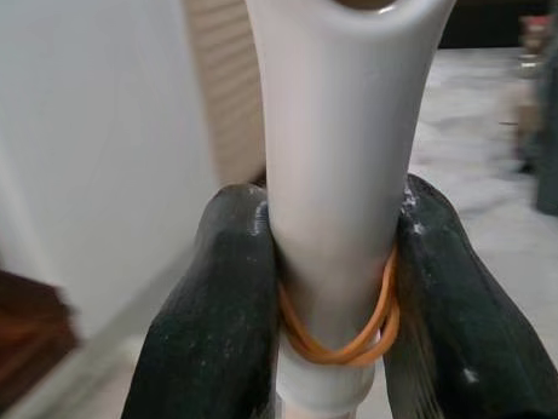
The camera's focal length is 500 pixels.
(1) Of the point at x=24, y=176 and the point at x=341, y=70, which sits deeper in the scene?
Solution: the point at x=24, y=176
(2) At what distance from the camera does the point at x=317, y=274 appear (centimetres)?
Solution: around 7.6 centimeters
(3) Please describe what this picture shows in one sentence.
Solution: The picture shows a close view of two dark gripper fingers holding a smooth, pale, tubular object with an orange band around its lower part, against a blurred indoor background.
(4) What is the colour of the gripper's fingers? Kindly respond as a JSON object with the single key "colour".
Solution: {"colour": "black"}
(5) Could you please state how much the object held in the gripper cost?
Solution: The price of the held object cannot be determined from the photograph.
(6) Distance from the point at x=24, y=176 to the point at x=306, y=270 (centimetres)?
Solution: around 98.3 centimeters
